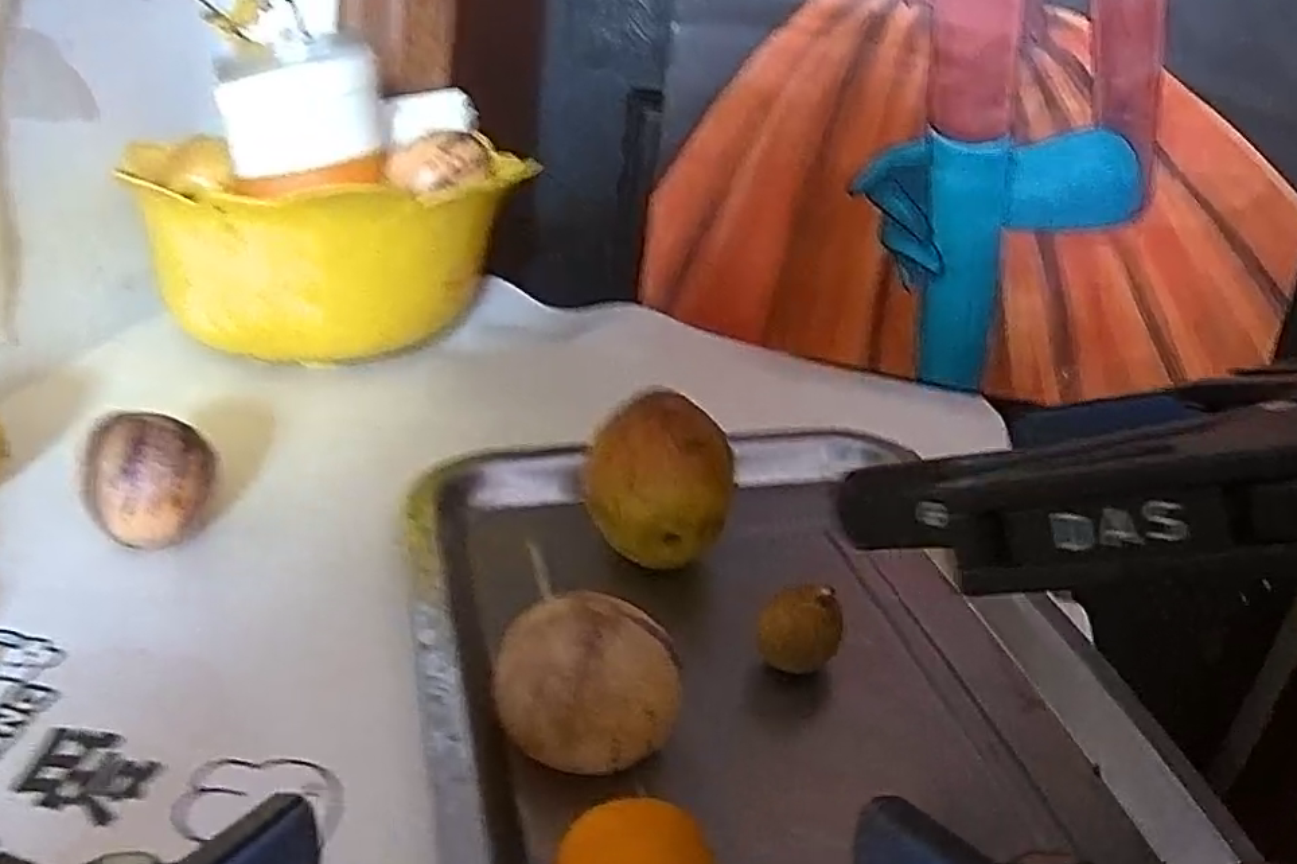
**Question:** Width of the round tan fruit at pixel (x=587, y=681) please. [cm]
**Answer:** ~4.7 cm

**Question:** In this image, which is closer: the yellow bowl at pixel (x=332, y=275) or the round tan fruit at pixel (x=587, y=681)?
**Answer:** the round tan fruit

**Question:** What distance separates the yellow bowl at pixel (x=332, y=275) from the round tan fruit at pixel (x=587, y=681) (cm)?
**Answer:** ~26.8 cm

